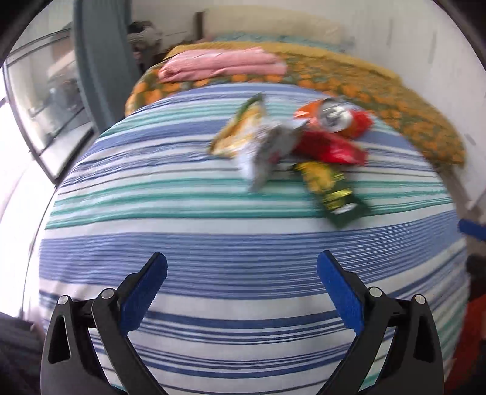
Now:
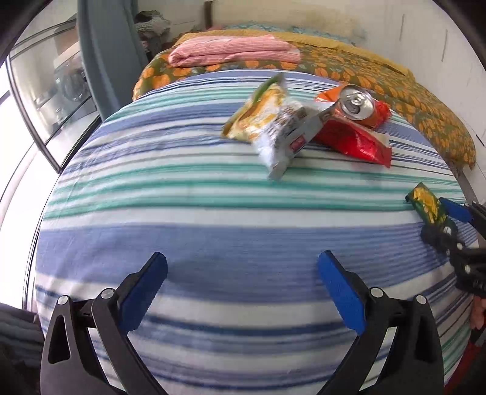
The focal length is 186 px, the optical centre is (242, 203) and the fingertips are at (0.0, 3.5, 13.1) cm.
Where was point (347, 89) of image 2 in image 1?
[325, 102]
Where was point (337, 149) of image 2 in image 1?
[315, 160]
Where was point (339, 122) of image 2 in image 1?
[316, 136]
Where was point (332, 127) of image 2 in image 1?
[309, 140]
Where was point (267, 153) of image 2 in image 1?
[247, 168]
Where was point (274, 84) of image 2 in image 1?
[255, 104]
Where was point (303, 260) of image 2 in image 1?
[281, 261]
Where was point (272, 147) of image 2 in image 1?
[251, 162]
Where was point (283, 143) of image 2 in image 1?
[262, 159]
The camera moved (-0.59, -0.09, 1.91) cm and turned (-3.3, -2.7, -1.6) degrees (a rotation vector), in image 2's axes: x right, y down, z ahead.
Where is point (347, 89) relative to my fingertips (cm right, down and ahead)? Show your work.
In image 1: (325, 102)
Lens distortion: too large to triangulate
Depth by eye ≈ 17.4 cm
Right of the camera ≈ 13.2 cm
Down from the camera ≈ -14.4 cm
Offset = (right, down, depth) − fingertips = (13.2, -14.4, 17.4) − (0.0, 3.5, 13.1) = (13.2, -17.9, 4.3) cm
Would the fingertips close on that exact spot? no
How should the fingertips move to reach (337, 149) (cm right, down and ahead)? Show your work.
In image 1: (315, 160)
Lens distortion: too large to triangulate
Depth by eye ≈ 17.4 cm
Right of the camera ≈ 10.1 cm
Down from the camera ≈ -5.7 cm
Offset = (right, down, depth) − fingertips = (10.1, -5.7, 17.4) − (0.0, 3.5, 13.1) = (10.1, -9.2, 4.3) cm
Would the fingertips close on that exact spot? no
